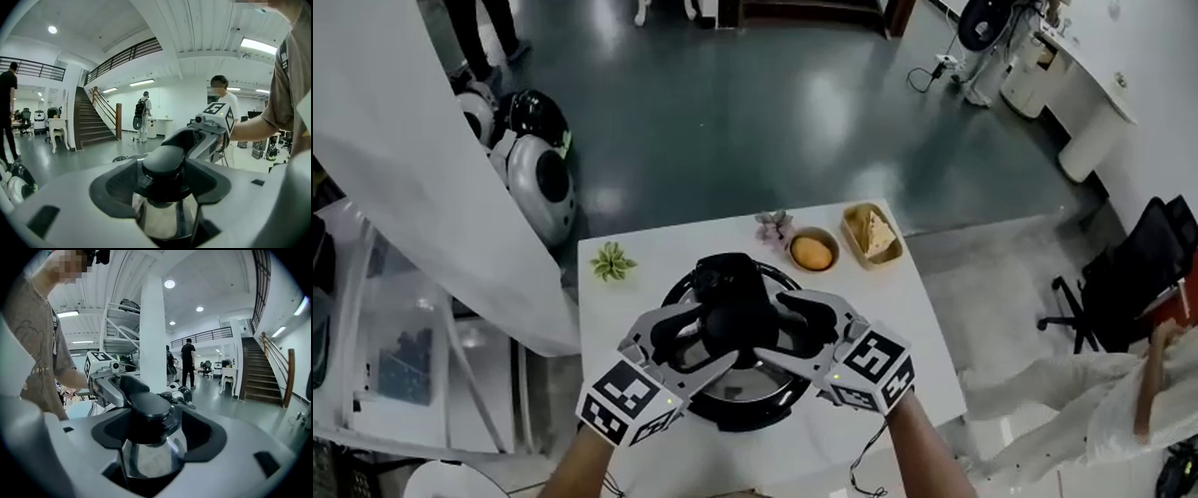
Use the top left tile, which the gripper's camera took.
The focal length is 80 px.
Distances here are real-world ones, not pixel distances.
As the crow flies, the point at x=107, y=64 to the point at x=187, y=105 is 14.5ft.
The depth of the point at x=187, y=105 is 9.7ft.
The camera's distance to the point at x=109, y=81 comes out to 10.6ft.
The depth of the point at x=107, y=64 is 10.7ft.
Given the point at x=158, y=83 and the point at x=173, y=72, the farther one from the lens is the point at x=158, y=83.
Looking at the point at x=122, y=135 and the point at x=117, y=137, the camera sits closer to the point at x=117, y=137.
